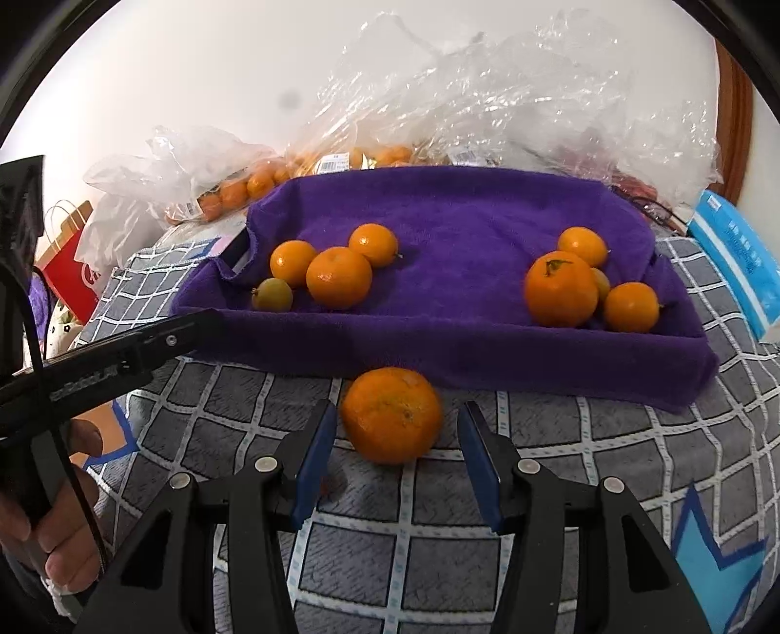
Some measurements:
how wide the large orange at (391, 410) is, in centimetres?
3.9 cm.

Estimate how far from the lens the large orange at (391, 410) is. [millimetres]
111 mm.

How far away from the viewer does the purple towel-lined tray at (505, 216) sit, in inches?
9.4 in.

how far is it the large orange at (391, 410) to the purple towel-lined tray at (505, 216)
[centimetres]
20.7 cm.

